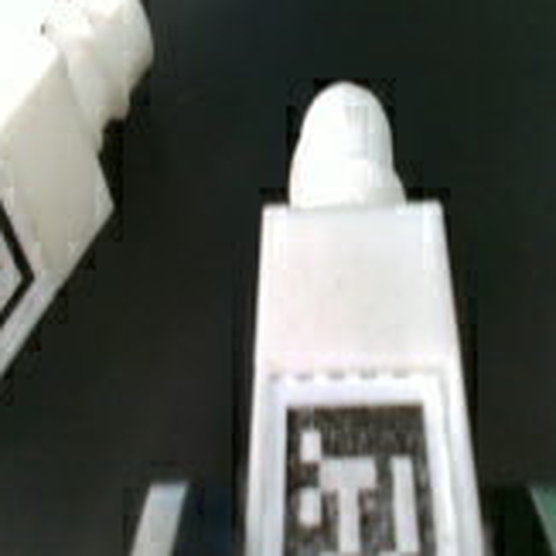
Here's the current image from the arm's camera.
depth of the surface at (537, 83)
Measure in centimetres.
14 cm

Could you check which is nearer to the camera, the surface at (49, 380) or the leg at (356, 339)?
the leg at (356, 339)

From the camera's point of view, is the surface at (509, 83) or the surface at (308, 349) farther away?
the surface at (509, 83)

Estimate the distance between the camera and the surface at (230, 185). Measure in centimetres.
14 cm

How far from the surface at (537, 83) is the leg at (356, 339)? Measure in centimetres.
9 cm

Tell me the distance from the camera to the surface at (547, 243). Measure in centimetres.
12 cm

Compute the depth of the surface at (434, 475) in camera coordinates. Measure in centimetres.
6 cm

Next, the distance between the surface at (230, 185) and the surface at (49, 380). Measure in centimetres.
5 cm

